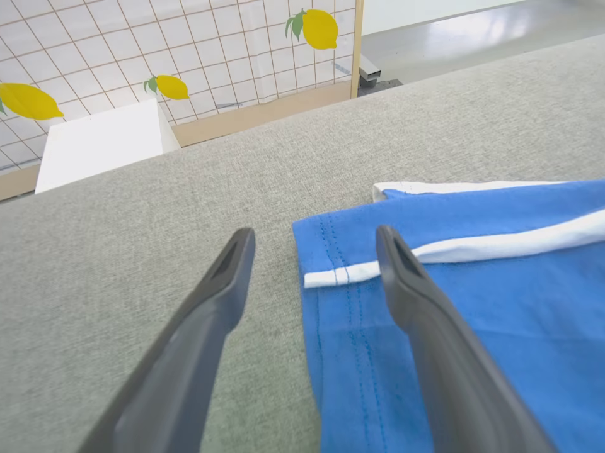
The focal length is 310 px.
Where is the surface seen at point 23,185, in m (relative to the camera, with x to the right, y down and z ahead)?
(-0.648, -0.096, 0.689)

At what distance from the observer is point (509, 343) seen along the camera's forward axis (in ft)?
0.354

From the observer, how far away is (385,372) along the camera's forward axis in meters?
0.109

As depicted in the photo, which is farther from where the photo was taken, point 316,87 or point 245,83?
point 316,87

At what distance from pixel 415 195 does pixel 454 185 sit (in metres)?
0.029

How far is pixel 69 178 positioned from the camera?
509 mm

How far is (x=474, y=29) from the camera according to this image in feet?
3.245

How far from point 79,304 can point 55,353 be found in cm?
2.3

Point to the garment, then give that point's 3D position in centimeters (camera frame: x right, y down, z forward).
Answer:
(531, 314), at (8.5, 3.3, 11.3)

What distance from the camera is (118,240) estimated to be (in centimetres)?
17.0

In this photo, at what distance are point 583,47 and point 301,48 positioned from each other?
0.530 meters

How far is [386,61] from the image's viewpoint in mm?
952

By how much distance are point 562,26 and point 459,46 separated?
46.1cm

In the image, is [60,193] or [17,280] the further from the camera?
[60,193]

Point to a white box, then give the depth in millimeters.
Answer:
(99, 141), 564 millimeters

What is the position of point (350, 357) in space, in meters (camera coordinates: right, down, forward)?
(0.018, 0.050, 0.118)

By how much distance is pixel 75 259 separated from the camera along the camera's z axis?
0.540ft

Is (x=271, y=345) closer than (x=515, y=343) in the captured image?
No

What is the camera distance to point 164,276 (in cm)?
15.3
